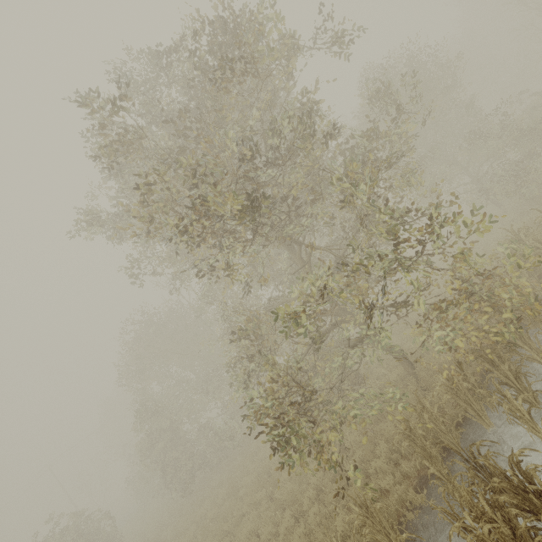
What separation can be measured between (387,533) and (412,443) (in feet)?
5.89

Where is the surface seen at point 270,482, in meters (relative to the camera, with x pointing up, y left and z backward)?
(-8.67, 0.02, -11.12)

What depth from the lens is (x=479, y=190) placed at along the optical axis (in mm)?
14953

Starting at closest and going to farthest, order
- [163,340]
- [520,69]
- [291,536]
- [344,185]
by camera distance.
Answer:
1. [344,185]
2. [291,536]
3. [163,340]
4. [520,69]

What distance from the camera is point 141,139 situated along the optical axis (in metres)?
5.92

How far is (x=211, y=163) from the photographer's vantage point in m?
6.51

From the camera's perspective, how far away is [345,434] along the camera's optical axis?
31.6 feet

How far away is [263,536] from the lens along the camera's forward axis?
8.69m

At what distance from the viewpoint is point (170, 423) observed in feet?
60.7

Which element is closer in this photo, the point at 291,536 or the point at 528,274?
the point at 291,536

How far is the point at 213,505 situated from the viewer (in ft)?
44.8

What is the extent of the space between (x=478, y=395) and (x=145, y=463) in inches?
803

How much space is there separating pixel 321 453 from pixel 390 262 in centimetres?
439

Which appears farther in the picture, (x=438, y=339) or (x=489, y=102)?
(x=489, y=102)

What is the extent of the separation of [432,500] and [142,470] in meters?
25.0

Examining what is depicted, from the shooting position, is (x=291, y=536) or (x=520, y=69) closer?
(x=291, y=536)

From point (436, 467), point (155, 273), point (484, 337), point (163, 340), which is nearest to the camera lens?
point (436, 467)

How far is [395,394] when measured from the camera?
6.30m

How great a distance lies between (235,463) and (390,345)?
563 inches

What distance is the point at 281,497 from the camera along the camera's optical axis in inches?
376

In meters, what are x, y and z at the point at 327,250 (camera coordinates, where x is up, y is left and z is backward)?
(0.55, -1.50, -7.23)

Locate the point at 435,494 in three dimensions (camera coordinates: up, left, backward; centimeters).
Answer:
(-503, -370, -609)
